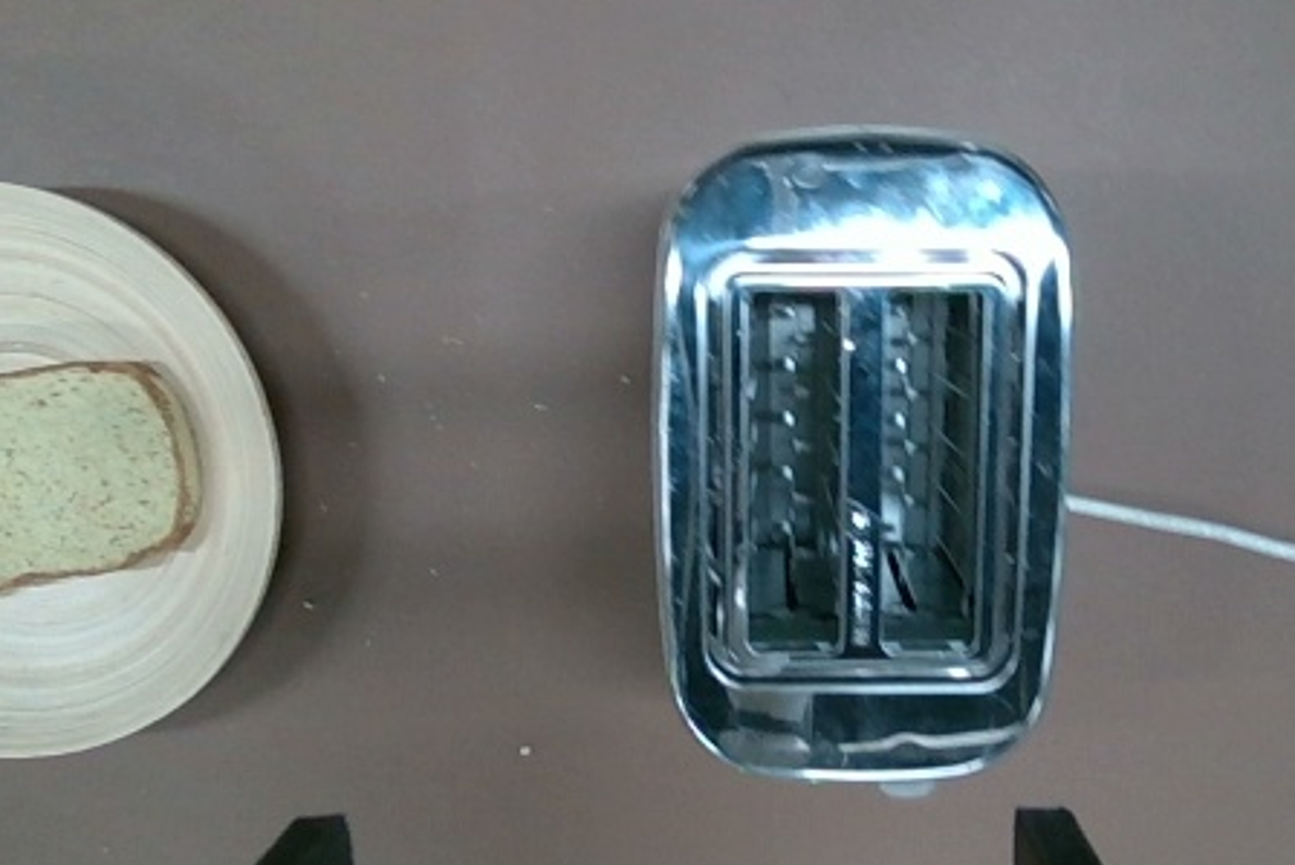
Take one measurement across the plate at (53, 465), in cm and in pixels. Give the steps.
Actual size ≈ 29.7 cm
Edge pixels: (53, 195), (53, 753)
Size in the image = 753 - 195 = 558 px
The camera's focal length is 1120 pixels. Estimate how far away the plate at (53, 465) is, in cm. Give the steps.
Distance = focal length · actual size / size in the image = 1120 · 29.7 / 558 = 59.6 cm
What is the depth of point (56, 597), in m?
0.604
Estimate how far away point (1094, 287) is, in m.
0.589
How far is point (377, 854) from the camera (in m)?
0.644
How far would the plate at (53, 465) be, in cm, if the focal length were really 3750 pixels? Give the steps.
Distance = focal length · actual size / size in the image = 3750 · 29.7 / 558 = 199.6 cm
